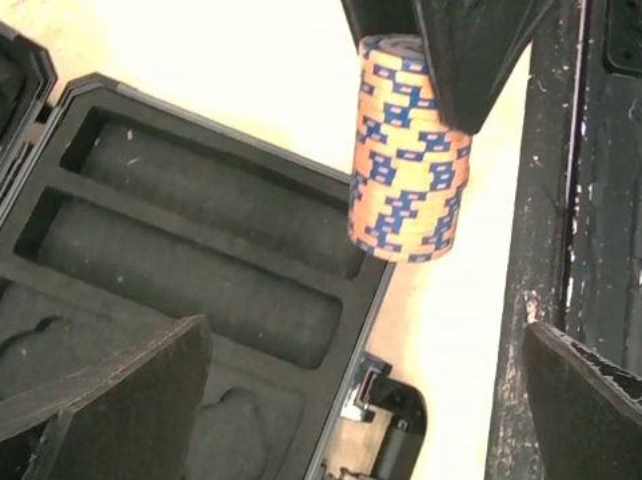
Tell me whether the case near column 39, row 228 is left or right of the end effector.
left
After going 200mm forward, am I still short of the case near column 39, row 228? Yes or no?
no
